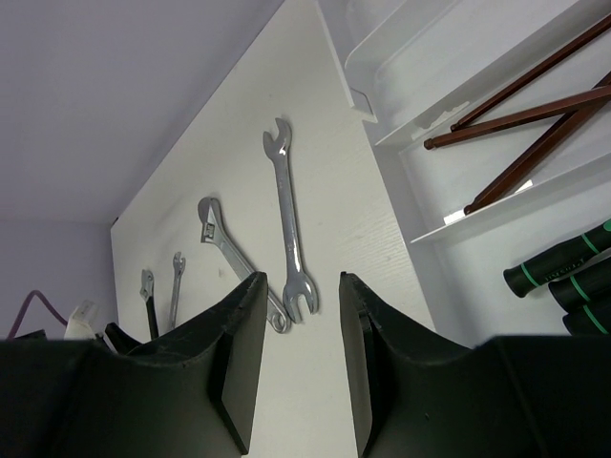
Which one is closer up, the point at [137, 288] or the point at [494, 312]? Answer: point at [494, 312]
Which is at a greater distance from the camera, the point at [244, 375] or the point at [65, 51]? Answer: point at [65, 51]
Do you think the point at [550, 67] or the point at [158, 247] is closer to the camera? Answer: point at [550, 67]
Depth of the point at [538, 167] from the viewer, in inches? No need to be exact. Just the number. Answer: 9
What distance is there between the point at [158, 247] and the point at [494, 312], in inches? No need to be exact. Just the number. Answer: 23
